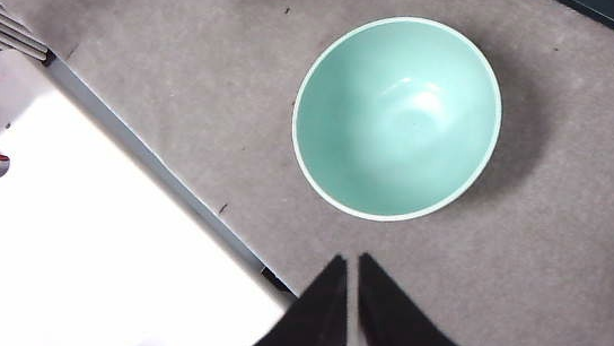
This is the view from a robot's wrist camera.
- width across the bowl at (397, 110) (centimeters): 12.4
